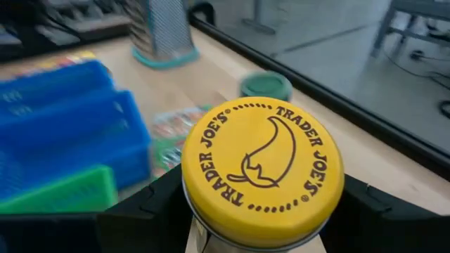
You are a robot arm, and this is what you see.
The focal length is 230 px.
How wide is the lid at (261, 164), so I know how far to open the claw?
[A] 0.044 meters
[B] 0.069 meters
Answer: A
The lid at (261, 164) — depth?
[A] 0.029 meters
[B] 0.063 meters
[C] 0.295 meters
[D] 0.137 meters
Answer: B
